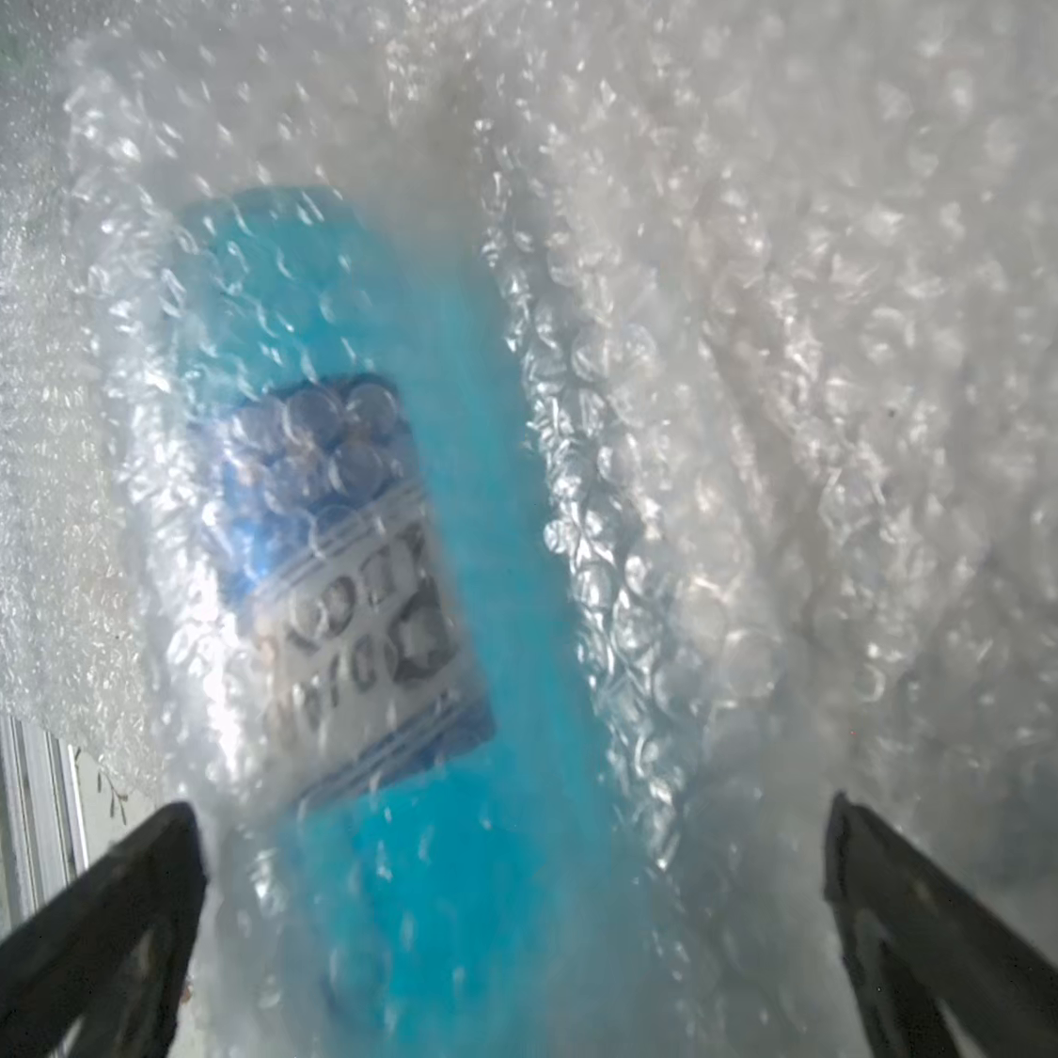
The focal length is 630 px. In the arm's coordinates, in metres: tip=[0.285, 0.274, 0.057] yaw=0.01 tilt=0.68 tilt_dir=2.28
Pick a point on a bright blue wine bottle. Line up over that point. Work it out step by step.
Bright blue wine bottle: pixel (393, 585)
Where the gripper would land: (629, 741)
Gap right in the picture ≈ -0.028 m
Gap up in the picture ≈ 0.034 m
Picture right, in the arm's axes = (cos(yaw), sin(yaw)) = (cos(0.01), sin(0.01)) = (1.000, 0.010)
Picture up, in the arm's axes = (-sin(yaw), cos(yaw)) = (-0.010, 1.000)
Move = gap right · picture right + gap up · picture up = -0.028 · (1.000, 0.010) + 0.034 · (-0.010, 1.000) = (-0.028, 0.034) m
Goal = tip + move = (0.285, 0.274) + (-0.028, 0.034) = (0.257, 0.308) m
Distance to move = √((-0.028)² + 0.034²) = 0.044 m
Lined up before moving (within 0.02 m)? 0.044 ≥ 0.02, so no
